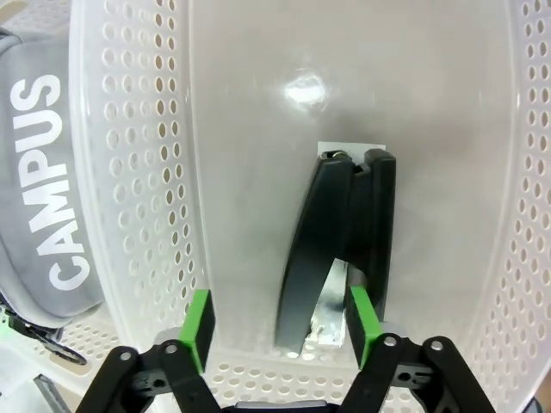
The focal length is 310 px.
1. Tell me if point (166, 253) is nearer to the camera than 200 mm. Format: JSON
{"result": true}
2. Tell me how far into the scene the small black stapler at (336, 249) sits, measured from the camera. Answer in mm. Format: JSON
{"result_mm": 141}
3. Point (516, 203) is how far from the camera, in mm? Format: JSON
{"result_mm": 132}
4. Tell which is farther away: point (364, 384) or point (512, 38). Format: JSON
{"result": "point (512, 38)"}
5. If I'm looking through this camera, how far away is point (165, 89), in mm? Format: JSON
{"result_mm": 147}
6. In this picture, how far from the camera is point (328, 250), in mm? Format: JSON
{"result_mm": 142}
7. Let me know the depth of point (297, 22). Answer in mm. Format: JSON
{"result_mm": 140}
